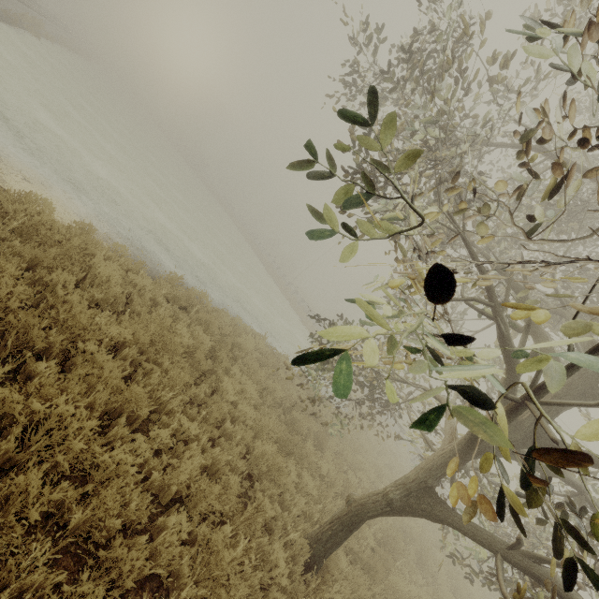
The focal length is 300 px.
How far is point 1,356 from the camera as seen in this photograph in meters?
3.62

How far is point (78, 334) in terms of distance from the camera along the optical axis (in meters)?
4.37

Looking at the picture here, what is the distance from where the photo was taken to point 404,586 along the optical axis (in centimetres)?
675

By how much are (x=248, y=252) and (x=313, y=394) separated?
2877 centimetres

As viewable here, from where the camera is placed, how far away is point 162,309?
700 cm

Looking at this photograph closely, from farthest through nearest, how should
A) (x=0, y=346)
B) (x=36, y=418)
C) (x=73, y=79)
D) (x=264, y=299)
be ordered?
(x=73, y=79), (x=264, y=299), (x=0, y=346), (x=36, y=418)

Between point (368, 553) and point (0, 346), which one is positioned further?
point (368, 553)

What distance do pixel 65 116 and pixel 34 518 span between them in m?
19.0

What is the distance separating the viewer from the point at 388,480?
42.9 ft

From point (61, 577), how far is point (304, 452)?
5.32 m

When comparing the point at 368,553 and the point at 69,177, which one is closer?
the point at 368,553

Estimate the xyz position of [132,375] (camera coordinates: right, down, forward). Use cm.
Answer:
(-288, 132, 517)

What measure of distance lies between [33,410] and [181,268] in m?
9.02

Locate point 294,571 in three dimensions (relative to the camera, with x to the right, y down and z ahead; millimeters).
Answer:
(-81, 4280, 4715)

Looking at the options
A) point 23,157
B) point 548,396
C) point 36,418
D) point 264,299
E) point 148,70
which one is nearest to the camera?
point 36,418

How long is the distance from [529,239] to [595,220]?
7411mm

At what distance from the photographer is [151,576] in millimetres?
3285

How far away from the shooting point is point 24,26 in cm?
1877

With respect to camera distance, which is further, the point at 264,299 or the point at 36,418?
the point at 264,299

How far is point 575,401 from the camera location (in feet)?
9.43

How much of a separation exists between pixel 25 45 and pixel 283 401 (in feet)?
87.8

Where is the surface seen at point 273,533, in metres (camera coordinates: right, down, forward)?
(-0.42, 3.82, 4.88)
